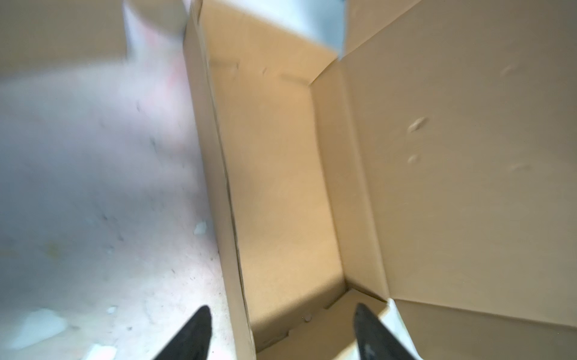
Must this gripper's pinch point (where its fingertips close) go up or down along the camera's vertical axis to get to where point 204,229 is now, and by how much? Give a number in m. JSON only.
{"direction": "up", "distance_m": 0.025}

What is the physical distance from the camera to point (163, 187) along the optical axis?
0.531ft

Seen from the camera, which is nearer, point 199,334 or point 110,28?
point 199,334

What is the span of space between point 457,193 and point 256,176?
0.184 meters

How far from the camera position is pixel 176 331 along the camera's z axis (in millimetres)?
153

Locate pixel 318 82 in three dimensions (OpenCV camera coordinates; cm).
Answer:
(5.1, -14.4, 27.3)

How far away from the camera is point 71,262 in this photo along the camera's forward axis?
0.414ft

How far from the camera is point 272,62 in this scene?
22.2 cm

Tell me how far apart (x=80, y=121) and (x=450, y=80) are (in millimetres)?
282

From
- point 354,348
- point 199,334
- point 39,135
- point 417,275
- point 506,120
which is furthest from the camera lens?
point 417,275

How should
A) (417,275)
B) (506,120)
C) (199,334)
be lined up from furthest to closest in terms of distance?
1. (417,275)
2. (506,120)
3. (199,334)

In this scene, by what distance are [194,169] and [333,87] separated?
0.195m

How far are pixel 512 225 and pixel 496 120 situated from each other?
0.246 feet

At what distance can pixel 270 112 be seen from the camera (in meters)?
0.240

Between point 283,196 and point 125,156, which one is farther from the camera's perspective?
point 283,196

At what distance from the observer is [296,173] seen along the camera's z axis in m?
0.251

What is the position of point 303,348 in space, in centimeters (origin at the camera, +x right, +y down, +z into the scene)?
(2.1, 12.9, 18.3)

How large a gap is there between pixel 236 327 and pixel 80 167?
0.156 m

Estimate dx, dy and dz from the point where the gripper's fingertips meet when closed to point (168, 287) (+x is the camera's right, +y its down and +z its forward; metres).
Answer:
(-0.085, 0.014, 0.060)

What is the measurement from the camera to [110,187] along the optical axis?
0.468 feet

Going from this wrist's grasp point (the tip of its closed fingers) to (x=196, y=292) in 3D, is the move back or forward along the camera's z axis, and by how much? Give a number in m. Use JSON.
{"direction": "forward", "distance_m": 0.071}

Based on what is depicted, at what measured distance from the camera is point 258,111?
22.8cm

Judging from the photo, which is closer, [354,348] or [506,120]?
[506,120]

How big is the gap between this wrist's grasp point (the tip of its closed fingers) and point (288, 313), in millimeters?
135

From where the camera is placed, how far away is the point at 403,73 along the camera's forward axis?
7.55 inches

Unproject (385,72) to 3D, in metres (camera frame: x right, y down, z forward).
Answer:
(0.106, -0.118, 0.205)

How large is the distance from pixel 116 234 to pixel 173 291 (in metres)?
0.056
